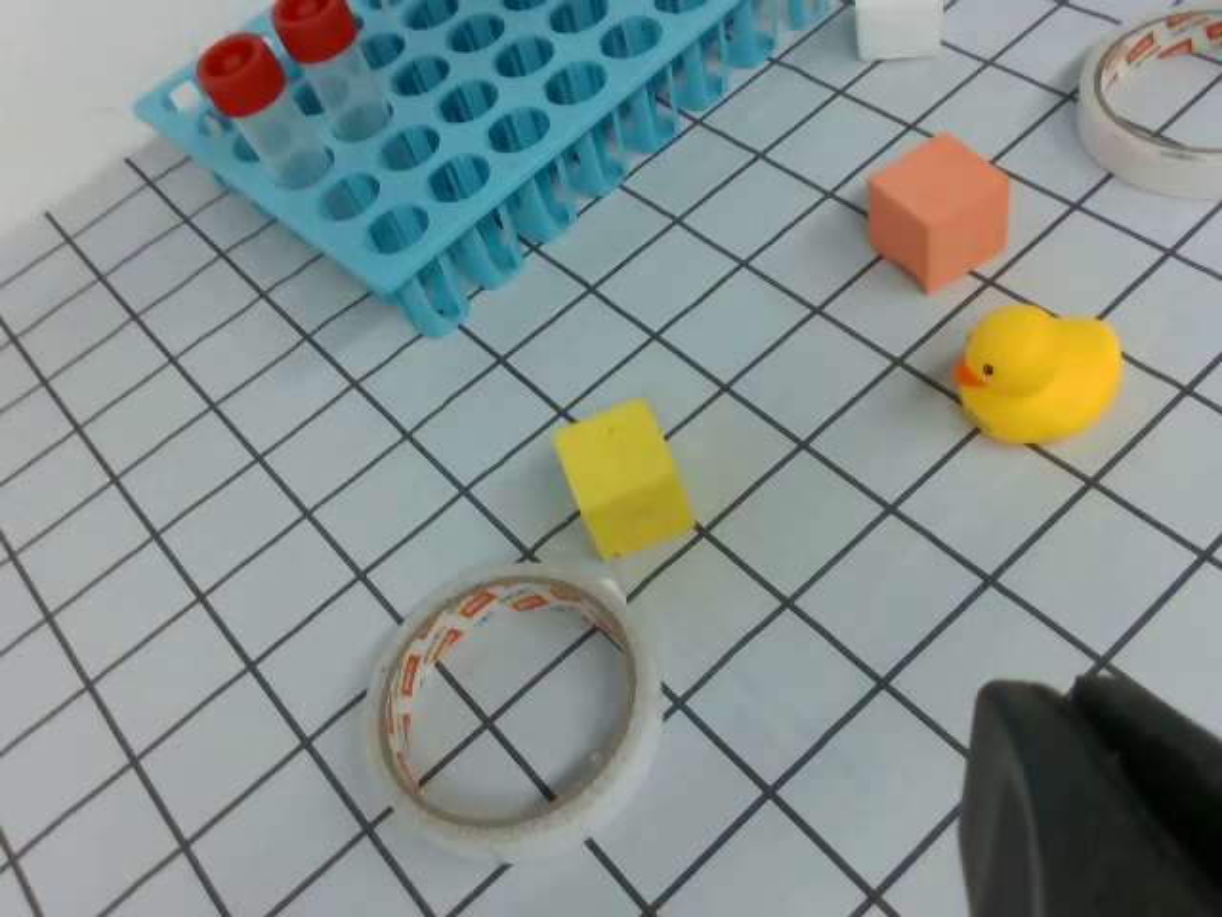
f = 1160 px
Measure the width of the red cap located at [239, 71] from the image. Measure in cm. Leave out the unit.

2.9

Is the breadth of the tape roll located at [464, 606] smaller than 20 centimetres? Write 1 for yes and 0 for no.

1

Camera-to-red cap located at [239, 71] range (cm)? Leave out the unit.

43.3

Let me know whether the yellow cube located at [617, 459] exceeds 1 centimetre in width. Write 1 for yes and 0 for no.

1

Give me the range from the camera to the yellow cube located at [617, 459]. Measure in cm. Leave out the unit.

37.5

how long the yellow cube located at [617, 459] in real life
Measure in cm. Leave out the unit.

4.6

